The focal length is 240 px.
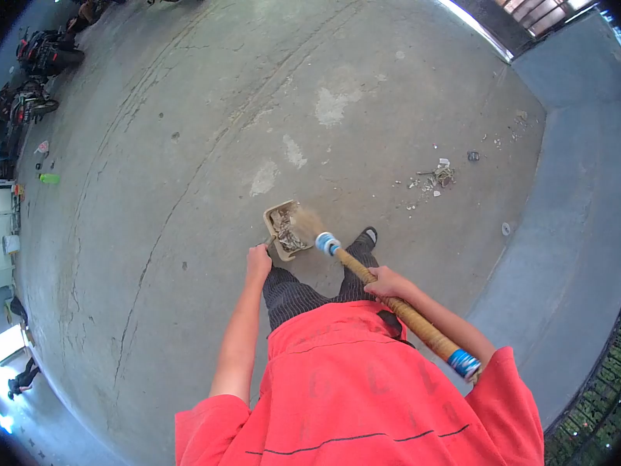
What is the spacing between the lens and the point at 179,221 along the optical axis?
1.32m

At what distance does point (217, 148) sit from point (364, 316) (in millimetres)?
1242

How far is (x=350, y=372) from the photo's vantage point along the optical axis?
27.8 centimetres

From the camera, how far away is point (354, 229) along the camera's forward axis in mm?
1338

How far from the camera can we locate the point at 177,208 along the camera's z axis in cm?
131.1

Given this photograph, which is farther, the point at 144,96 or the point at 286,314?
the point at 144,96

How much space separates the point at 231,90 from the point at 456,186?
151.9cm

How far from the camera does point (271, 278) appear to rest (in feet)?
3.80

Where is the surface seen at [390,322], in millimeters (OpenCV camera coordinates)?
(169, 189, 461)

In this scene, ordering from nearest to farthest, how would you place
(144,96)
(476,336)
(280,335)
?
(476,336), (280,335), (144,96)

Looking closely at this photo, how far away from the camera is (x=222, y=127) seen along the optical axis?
126.0 centimetres

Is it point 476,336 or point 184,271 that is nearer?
point 476,336

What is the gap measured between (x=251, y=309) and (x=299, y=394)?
24.6 cm

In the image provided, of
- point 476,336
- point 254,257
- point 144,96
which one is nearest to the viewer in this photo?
point 476,336

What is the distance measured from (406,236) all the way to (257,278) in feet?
3.45

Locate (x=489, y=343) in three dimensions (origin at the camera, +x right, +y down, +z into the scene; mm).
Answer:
(316, 196, 301)

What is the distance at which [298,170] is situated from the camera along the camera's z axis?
126.8 centimetres

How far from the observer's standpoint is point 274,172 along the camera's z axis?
1.28 metres

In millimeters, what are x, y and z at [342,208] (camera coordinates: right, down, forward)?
(176, -134, 1309)

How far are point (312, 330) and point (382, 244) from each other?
38.89 inches

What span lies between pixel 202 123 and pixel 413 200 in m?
1.35

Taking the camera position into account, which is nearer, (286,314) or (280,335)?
(280,335)

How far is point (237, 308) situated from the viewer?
460 mm
